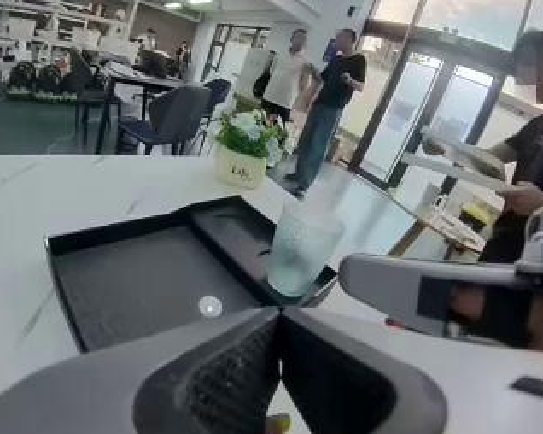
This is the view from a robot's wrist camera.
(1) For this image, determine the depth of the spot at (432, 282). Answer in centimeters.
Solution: 10.1
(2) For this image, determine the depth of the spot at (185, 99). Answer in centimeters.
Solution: 133.5
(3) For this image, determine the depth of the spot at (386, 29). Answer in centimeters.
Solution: 343.1
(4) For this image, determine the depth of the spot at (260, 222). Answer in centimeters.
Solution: 41.4
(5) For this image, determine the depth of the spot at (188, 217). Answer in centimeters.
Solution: 37.5
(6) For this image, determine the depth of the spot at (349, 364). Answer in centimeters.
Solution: 7.1
